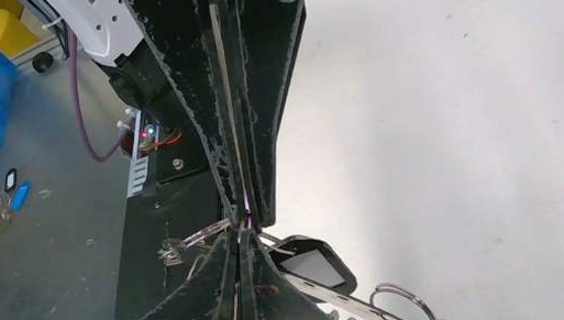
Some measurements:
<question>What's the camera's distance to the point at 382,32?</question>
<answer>roughly 56.1 cm</answer>
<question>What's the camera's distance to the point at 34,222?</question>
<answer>roughly 62.7 cm</answer>
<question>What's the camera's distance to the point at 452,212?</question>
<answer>roughly 41.8 cm</answer>
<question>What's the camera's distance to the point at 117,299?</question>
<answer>roughly 50.3 cm</answer>
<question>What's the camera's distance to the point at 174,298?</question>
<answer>roughly 9.1 cm</answer>
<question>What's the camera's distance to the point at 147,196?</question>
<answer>roughly 56.7 cm</answer>
